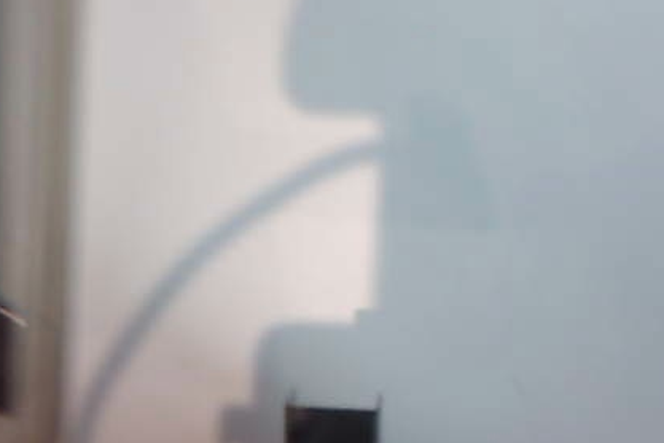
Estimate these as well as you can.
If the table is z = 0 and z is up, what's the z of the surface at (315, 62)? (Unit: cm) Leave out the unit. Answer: 0
